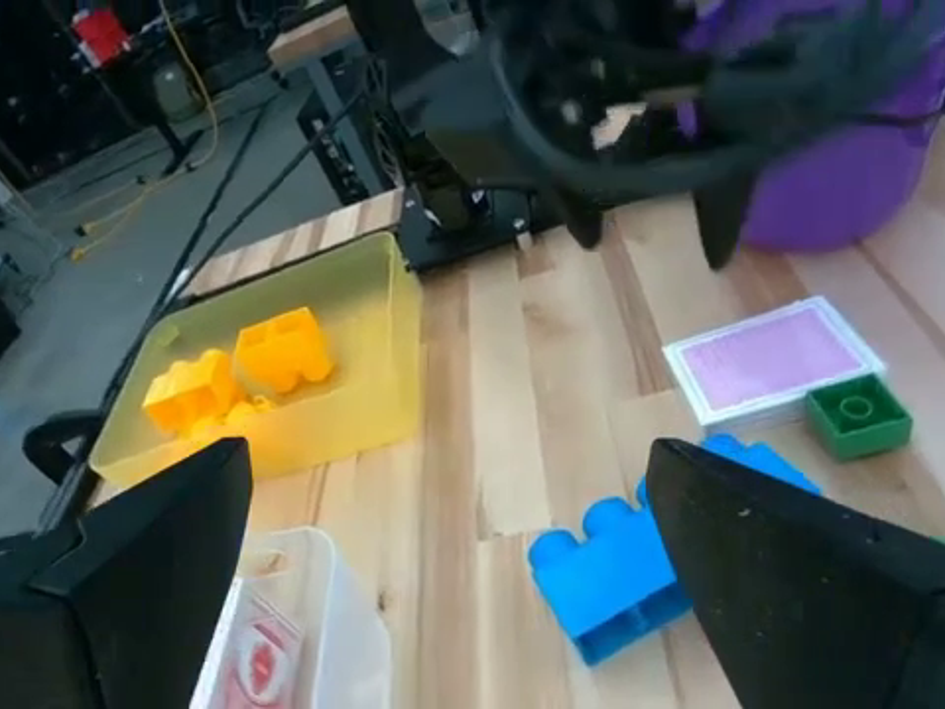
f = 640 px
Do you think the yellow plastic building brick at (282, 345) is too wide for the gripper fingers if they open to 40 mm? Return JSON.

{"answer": true}

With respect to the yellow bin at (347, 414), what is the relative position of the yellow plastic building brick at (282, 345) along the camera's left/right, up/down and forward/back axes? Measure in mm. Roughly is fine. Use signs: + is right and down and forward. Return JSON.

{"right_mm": -59, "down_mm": -49, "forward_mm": 81}

